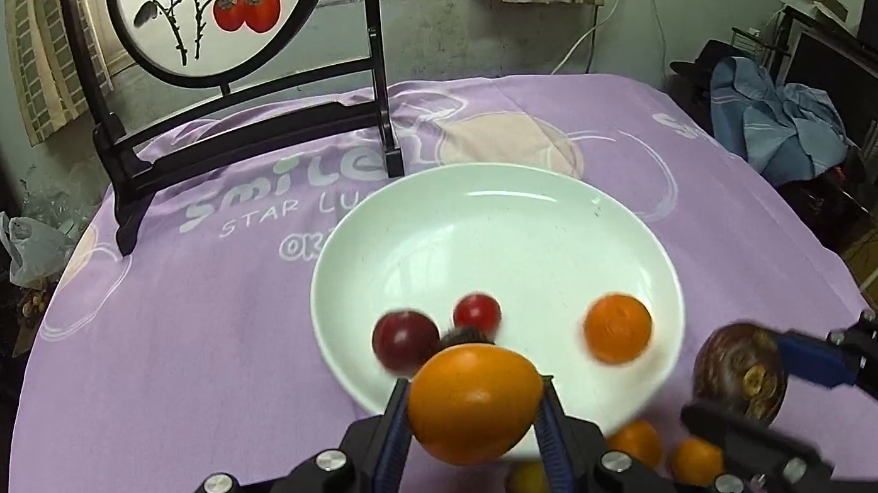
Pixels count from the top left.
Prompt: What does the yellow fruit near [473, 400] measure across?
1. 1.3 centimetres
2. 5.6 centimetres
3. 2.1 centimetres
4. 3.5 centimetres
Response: 4. 3.5 centimetres

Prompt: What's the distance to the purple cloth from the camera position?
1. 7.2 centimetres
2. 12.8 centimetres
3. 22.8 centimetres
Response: 3. 22.8 centimetres

